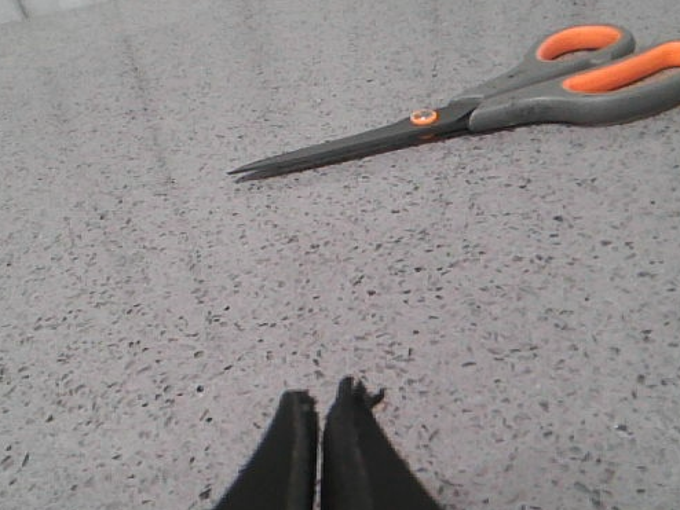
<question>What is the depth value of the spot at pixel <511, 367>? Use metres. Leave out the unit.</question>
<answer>0.175</answer>
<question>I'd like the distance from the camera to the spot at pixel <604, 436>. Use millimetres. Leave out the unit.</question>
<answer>155</answer>
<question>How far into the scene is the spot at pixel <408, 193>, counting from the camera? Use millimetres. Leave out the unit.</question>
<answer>247</answer>
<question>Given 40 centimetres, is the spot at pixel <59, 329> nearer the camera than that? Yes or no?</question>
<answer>yes</answer>
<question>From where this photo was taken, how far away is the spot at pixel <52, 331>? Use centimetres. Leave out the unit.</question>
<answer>21.4</answer>
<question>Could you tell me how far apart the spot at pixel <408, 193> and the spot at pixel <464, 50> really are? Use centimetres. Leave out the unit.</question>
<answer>13.5</answer>
